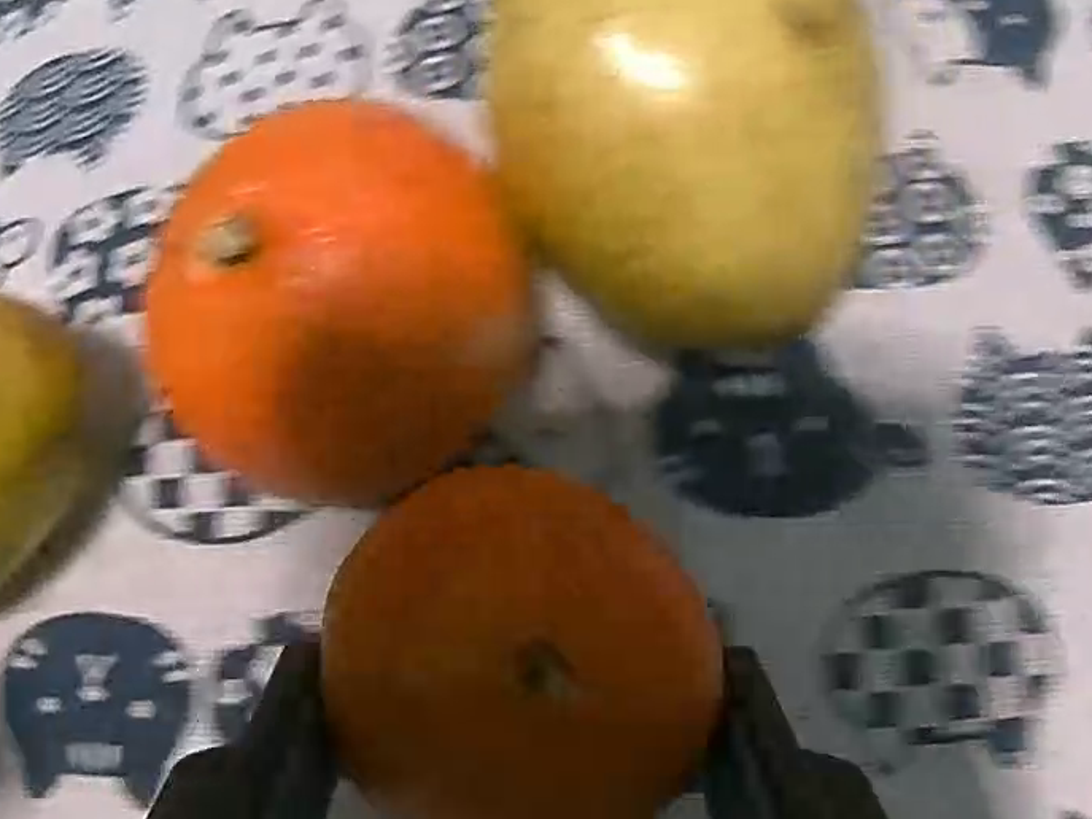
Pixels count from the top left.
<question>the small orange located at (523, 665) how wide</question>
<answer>Maybe 43 mm.</answer>
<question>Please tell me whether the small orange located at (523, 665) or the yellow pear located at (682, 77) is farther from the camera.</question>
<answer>The yellow pear is further away.</answer>
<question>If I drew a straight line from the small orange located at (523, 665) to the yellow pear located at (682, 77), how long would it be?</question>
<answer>Approximately 78 mm.</answer>
